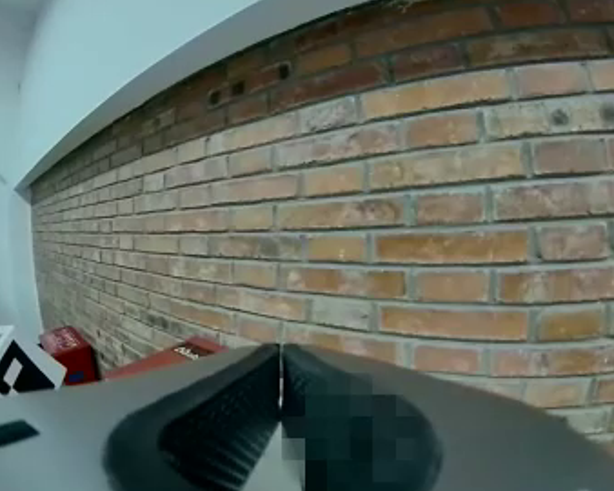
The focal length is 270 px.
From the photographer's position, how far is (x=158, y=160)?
2.179 feet

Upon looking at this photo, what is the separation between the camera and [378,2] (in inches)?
14.08

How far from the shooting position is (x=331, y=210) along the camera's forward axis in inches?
18.09

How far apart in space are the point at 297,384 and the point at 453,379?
40.8 centimetres

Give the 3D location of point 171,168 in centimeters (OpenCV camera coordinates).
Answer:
(-35.1, -19.3, 64.0)

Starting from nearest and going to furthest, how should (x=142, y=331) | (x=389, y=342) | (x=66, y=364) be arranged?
(x=389, y=342)
(x=142, y=331)
(x=66, y=364)

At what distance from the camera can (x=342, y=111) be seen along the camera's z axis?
0.42 metres

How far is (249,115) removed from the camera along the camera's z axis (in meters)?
0.51

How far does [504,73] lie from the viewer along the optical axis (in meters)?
0.30

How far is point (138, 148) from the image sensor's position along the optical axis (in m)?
0.71

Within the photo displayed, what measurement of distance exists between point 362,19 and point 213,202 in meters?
0.48

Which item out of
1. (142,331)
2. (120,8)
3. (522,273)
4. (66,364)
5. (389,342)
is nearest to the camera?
(522,273)

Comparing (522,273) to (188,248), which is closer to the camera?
(522,273)

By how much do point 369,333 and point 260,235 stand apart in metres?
0.27

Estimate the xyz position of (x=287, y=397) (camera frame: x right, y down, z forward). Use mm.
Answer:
(-7, 63, 110)

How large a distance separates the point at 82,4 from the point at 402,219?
4.745ft

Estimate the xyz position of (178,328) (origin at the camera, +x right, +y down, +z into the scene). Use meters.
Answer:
(-0.338, 0.230, 0.691)

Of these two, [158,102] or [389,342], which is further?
[158,102]

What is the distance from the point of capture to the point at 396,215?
411mm

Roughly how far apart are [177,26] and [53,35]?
1.40m

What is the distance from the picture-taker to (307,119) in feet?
1.49

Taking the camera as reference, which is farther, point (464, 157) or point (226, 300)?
point (226, 300)

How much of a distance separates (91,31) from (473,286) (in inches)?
49.50
